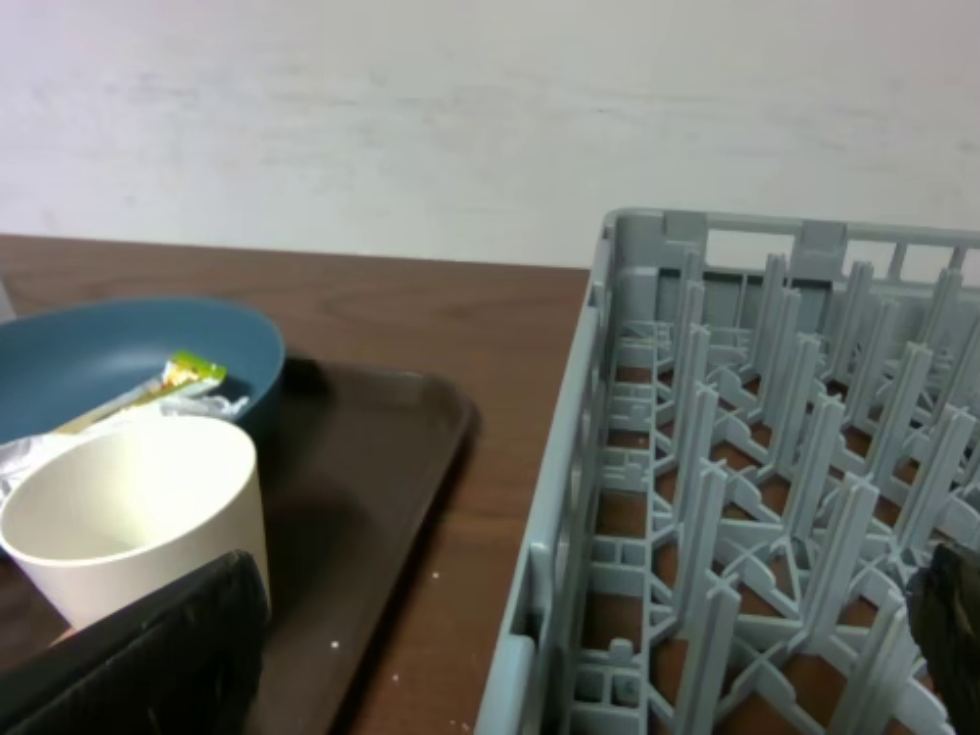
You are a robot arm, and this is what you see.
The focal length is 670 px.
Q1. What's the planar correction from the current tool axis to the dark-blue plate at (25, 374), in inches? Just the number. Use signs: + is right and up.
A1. [-12.9, -3.7]

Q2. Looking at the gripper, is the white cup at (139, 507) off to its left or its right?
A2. left

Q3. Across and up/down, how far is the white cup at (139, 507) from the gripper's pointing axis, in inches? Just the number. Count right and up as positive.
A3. [-6.7, -3.3]

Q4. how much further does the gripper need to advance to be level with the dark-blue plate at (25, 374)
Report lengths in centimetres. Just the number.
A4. 27.5

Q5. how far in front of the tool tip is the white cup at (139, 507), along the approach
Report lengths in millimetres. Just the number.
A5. 135

